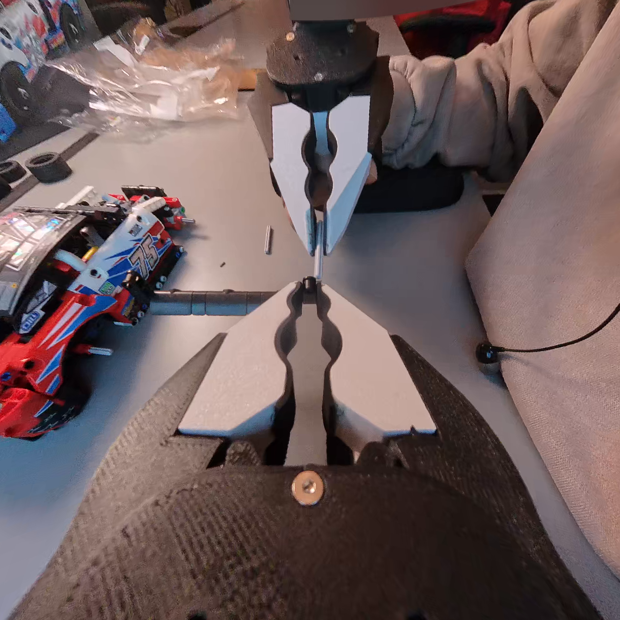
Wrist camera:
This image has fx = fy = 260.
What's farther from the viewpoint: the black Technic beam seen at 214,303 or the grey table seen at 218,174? grey table
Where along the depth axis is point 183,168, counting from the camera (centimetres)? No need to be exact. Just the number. 37
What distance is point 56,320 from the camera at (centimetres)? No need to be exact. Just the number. 16
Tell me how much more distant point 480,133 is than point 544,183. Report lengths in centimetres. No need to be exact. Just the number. 11
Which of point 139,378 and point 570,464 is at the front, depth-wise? point 570,464
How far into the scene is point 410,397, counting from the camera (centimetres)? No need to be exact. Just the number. 7
